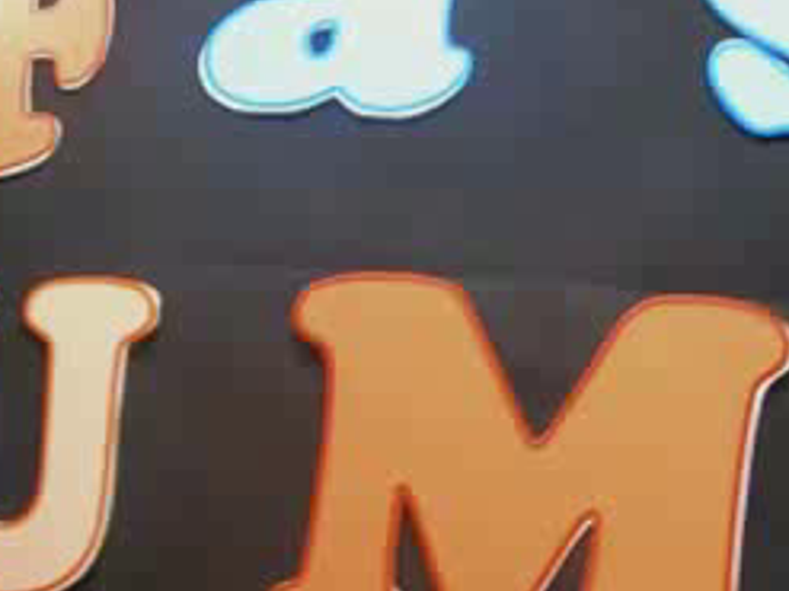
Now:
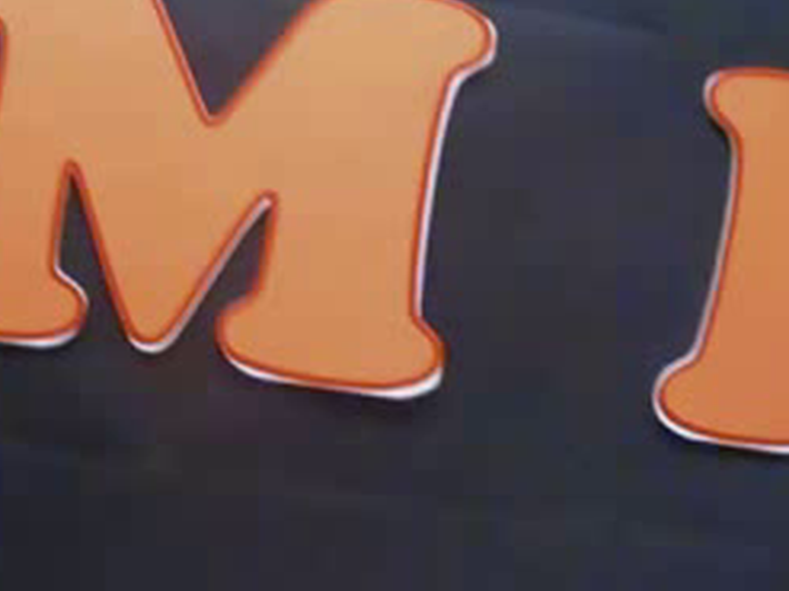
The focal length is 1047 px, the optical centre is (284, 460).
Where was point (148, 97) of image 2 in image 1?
[474, 421]
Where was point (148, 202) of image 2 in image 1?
[477, 523]
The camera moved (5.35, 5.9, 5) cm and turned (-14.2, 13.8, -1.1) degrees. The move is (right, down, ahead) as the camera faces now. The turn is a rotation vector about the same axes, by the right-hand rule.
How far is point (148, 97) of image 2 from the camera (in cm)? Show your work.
In image 1: (474, 421)
Lens distortion: too large to triangulate
Depth ≈ 67.9 cm
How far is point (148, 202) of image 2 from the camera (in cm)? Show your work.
In image 1: (477, 523)
Lens distortion: too large to triangulate
Depth ≈ 69.2 cm
